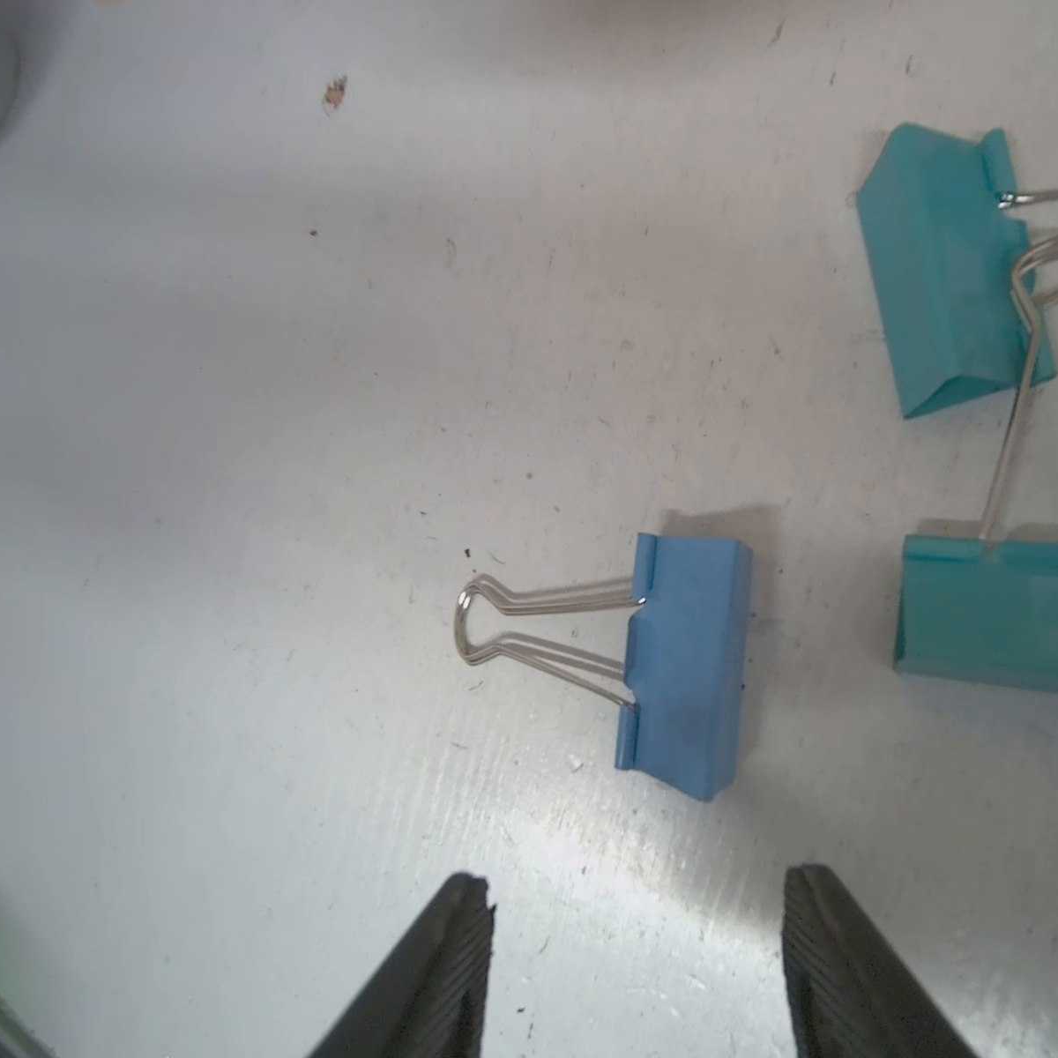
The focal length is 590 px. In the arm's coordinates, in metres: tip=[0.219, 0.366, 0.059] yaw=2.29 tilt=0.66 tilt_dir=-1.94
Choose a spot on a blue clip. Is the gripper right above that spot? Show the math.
Blue clip: pixel (684, 666)
Spot straight below the gripper: (679, 811)
Gap right in the image ≈ 0.004 m
Gap up in the image ≈ 0.032 m
Image right, in the arm's axes = (cos(yaw), sin(yaw)) = (cos(2.29), sin(2.29)) = (-0.659, 0.752)
Image up, in the arm's axes = (-sin(yaw), cos(yaw)) = (-0.752, -0.659)
Move = gap right · image right + gap up · image up = 0.004 · (-0.659, 0.752) + 0.032 · (-0.752, -0.659) = (-0.027, -0.018) m
New position = tip + move = (0.219, 0.366) + (-0.027, -0.018) = (0.192, 0.348) m
Distance to move = √((-0.027)² + (-0.018)²) = 0.032 m
Lined up (within 0.02 m)? 0.032 ≥ 0.02, so no
